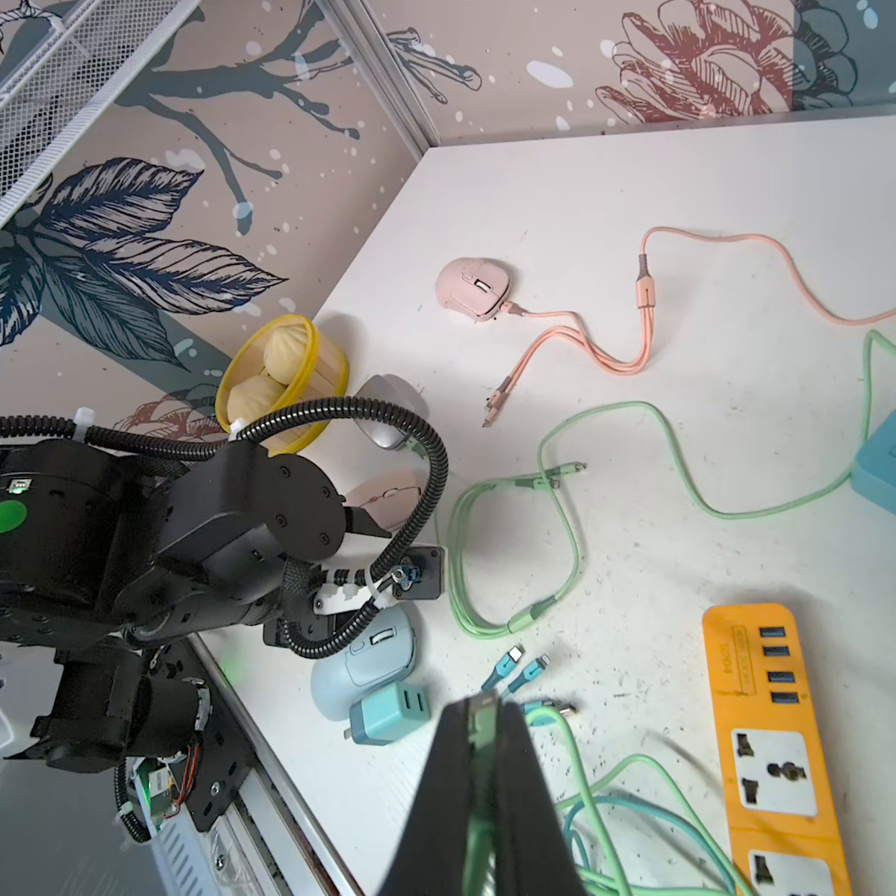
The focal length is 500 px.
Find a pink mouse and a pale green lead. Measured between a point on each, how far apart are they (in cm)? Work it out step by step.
Pink mouse: pixel (475, 289), depth ~ 54.2 cm
Pale green lead: pixel (478, 809), depth ~ 7.1 cm
Offset in the image plane ~ 20.3 cm
Depth offset = 54.2 - 7.1 = 47.1 cm
Total distance = sqrt(offset in the image plane**2 + depth offset**2) = sqrt(20.3**2 + 47.1**2) = 51.3 cm
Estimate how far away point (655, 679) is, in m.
0.33
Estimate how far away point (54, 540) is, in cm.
22.2
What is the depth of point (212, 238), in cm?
67.9
